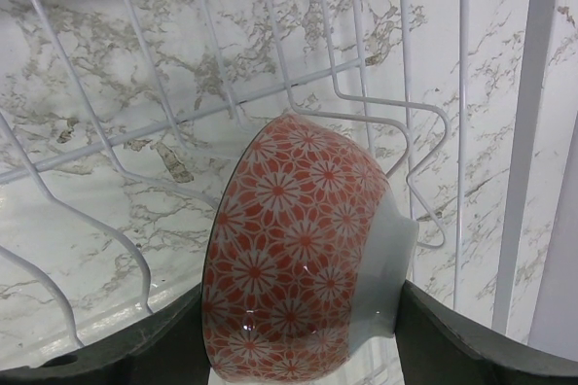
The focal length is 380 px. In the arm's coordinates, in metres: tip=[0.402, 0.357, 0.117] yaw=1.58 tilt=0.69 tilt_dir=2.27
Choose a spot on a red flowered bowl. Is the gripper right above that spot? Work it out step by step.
Red flowered bowl: at (292, 262)
Spot straight below the gripper: (304, 287)
Offset right in the image ~ -0.018 m
Offset up in the image ~ 0.027 m
Image right, in the arm's axes = (cos(yaw), sin(yaw)) = (cos(1.58), sin(1.58)) = (-0.009, 1.000)
Image up, in the arm's axes = (-sin(yaw), cos(yaw)) = (-1.000, -0.009)
Move = offset right * image right + offset up * image up = -0.018 * (-0.009, 1.000) + 0.027 * (-1.000, -0.009) = (-0.027, -0.018) m
Goal = tip + move = (0.402, 0.357) + (-0.027, -0.018) = (0.375, 0.339) m
Distance to move = sqrt((-0.027)**2 + (-0.018)**2) = 0.032 m
Lined up (within 0.02 m)? 0.032 >= 0.02, so no
